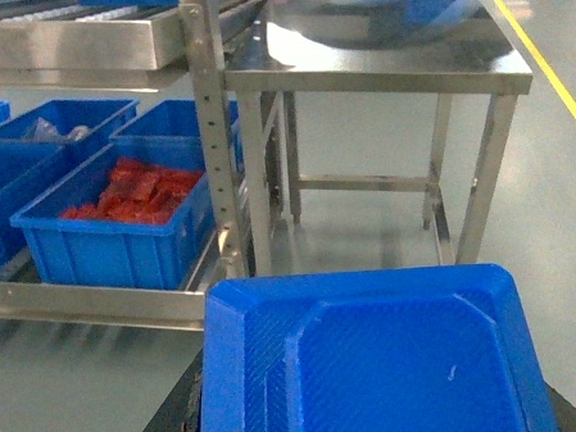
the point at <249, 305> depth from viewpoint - 0.068 metres
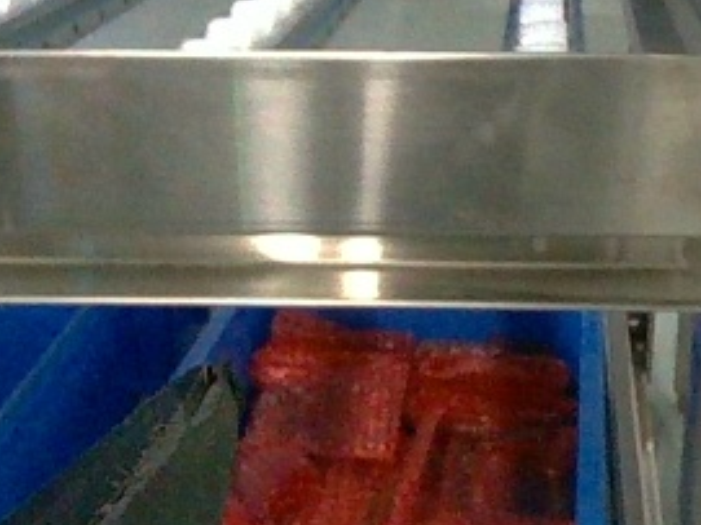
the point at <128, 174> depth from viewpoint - 0.393 metres
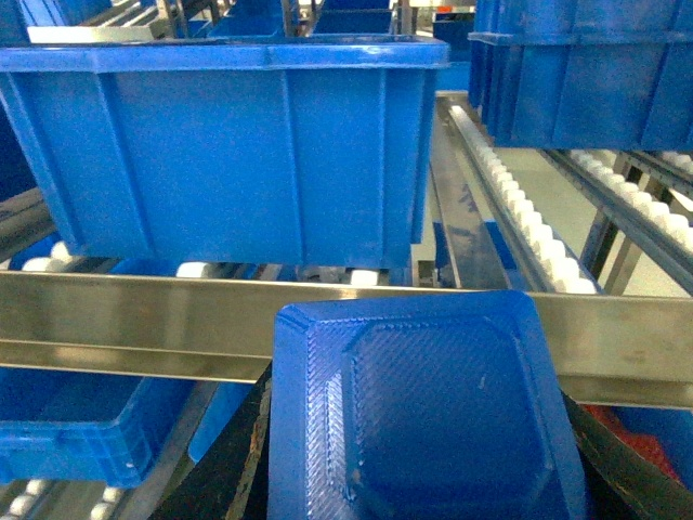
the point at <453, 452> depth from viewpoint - 0.062 metres
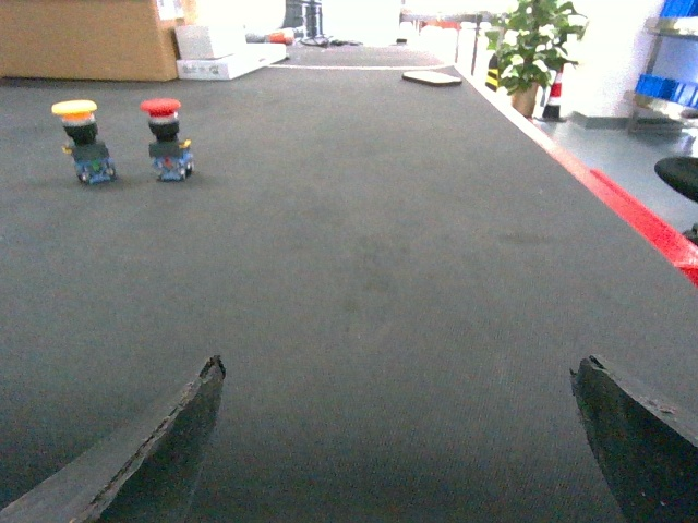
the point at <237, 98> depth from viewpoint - 0.902 metres
